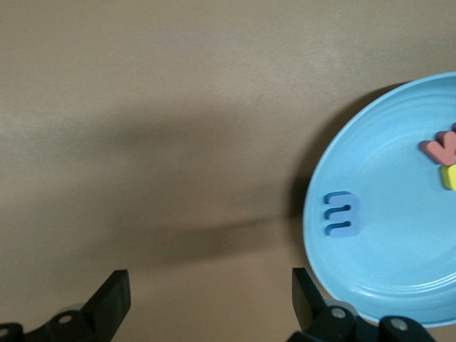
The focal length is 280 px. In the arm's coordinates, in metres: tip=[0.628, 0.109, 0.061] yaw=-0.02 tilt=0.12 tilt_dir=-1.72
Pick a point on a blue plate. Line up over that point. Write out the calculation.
Blue plate: pixel (392, 266)
Going straight down, the gripper lands at: (216, 227)
Offset right in the image ≈ 0.147 m
Offset up in the image ≈ -0.036 m
Image right, in the arm's axes = (cos(yaw), sin(yaw)) = (cos(-0.02), sin(-0.02)) = (1.000, -0.020)
Image up, in the arm's axes = (-sin(yaw), cos(yaw)) = (0.020, 1.000)
Move = offset right * image right + offset up * image up = 0.147 * (1.000, -0.020) + (-0.036) * (0.020, 1.000) = (0.146, -0.039) m
Goal = tip + move = (0.628, 0.109) + (0.146, -0.039) = (0.774, 0.070) m
Length of the move = sqrt(0.146^2 + (-0.039)^2) = 0.151 m
Lined up before moving (within 0.02 m)? 0.151 >= 0.02, so no
